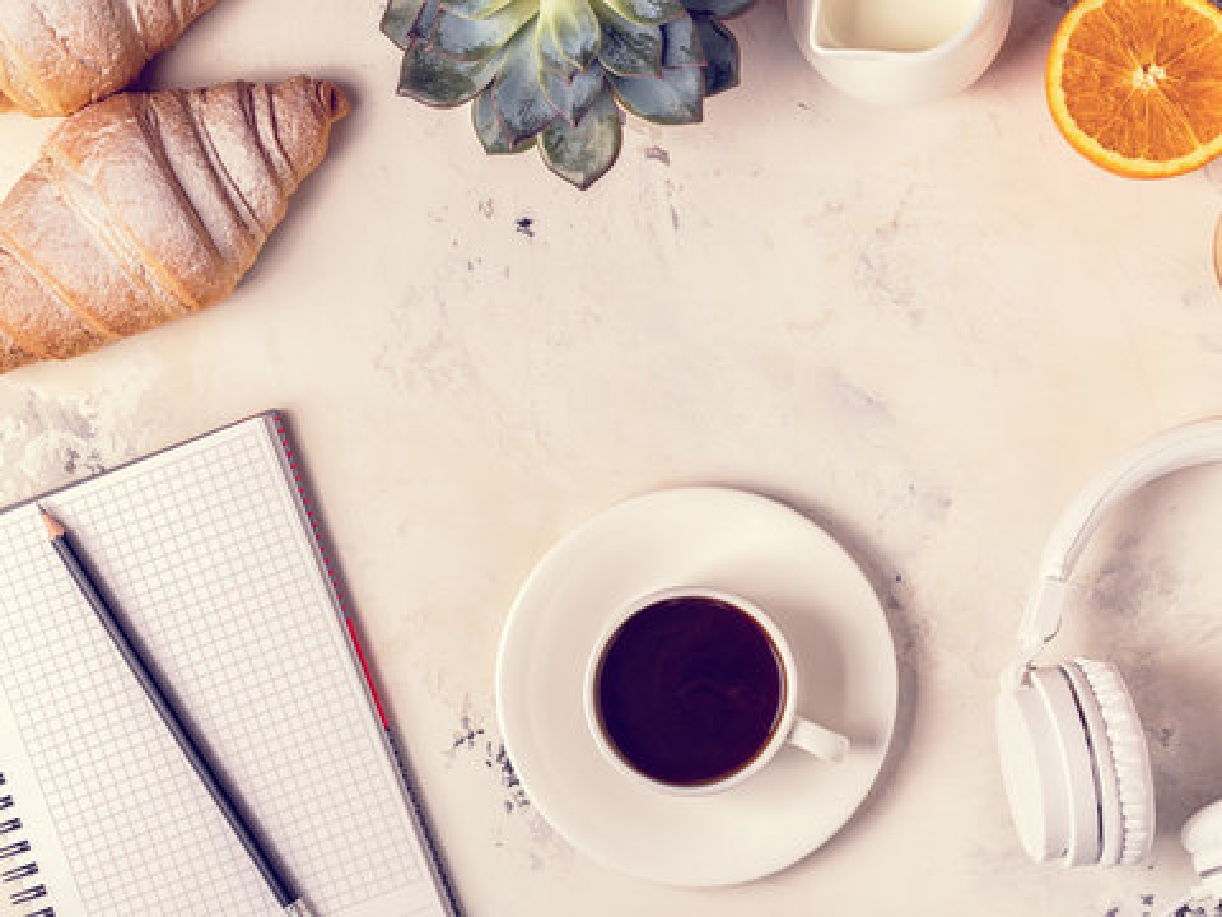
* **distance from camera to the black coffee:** 66.2 centimetres
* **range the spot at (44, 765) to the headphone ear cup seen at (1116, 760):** 40.2 centimetres
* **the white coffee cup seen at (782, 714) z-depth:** 64.6 centimetres
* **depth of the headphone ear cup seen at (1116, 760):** 63.2 centimetres
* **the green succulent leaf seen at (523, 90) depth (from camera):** 63.3 centimetres
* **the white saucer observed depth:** 67.7 centimetres
